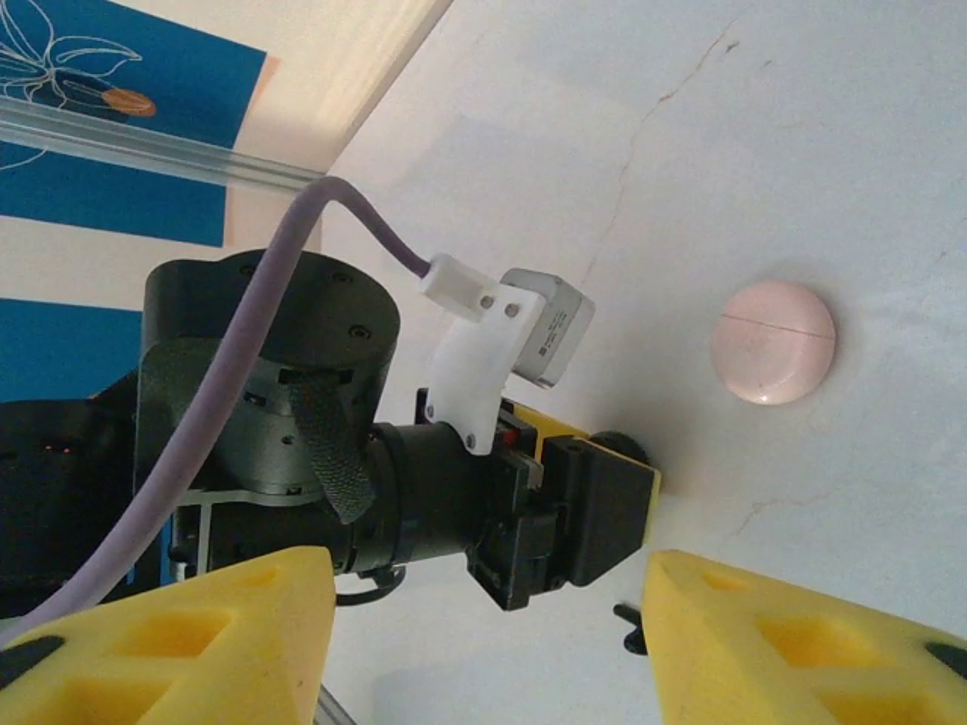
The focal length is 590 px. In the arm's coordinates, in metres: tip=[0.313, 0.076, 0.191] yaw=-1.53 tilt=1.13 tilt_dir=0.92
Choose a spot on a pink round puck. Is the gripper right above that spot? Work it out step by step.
Pink round puck: pixel (774, 339)
Spot straight below the gripper: right of the picture
Gap right in the picture ≈ -0.049 m
Gap up in the picture ≈ 0.063 m
Picture right, in the arm's axes = (cos(yaw), sin(yaw)) = (cos(-1.53), sin(-1.53)) = (0.041, -0.999)
Picture up, in the arm's axes = (-sin(yaw), cos(yaw)) = (0.999, 0.041)
Move = gap right × picture right + gap up × picture up = -0.049 × (0.041, -0.999) + 0.063 × (0.999, 0.041) = (0.061, 0.052) m
Goal = tip + move = (0.313, 0.076) + (0.061, 0.052) = (0.374, 0.128) m
Distance to move = √(0.061² + 0.052²) = 0.080 m
Lined up (within 0.02 m)? 0.080 ≥ 0.02, so no
